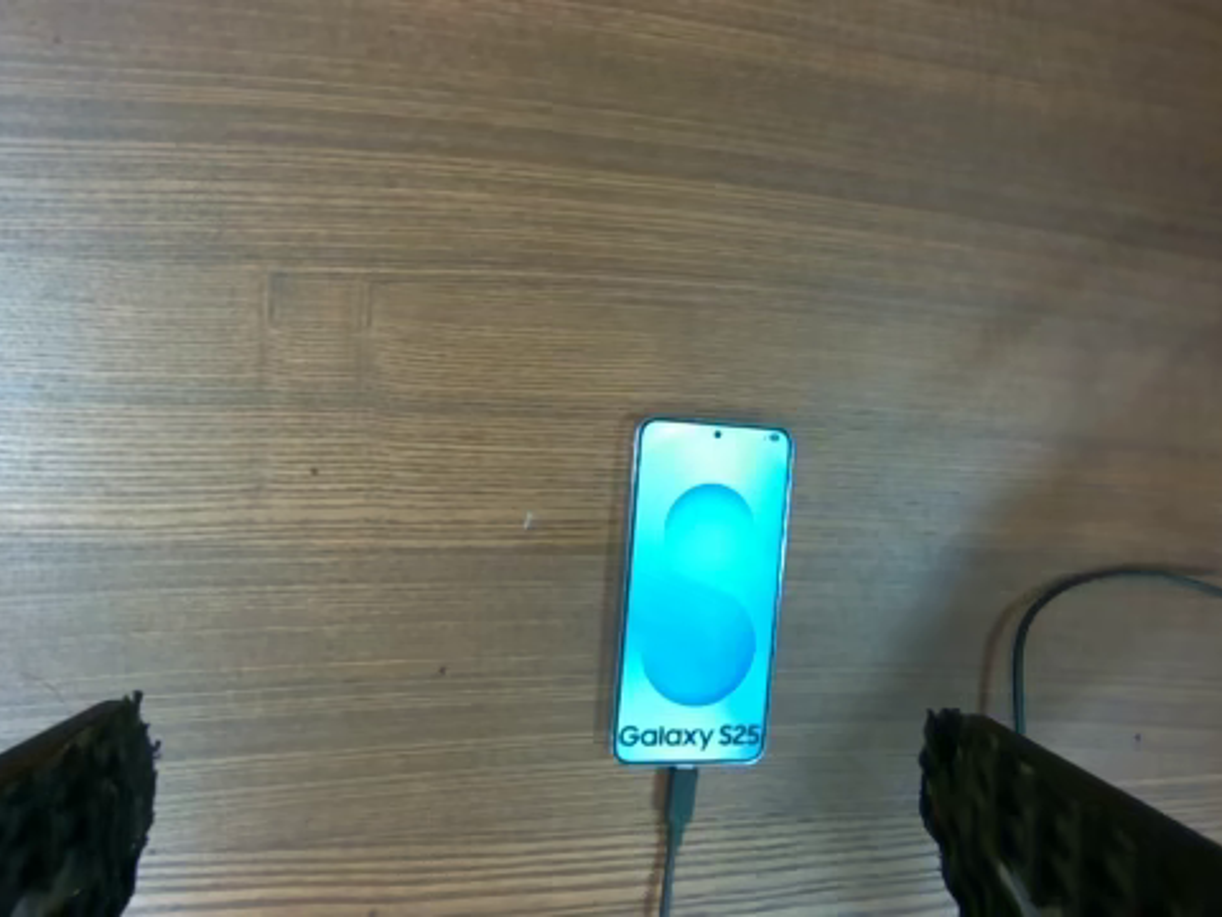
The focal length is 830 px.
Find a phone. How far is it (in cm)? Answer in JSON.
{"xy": [709, 467], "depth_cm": 34.6}
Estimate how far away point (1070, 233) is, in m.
0.39
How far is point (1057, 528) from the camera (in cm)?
40.0
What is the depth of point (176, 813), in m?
0.31
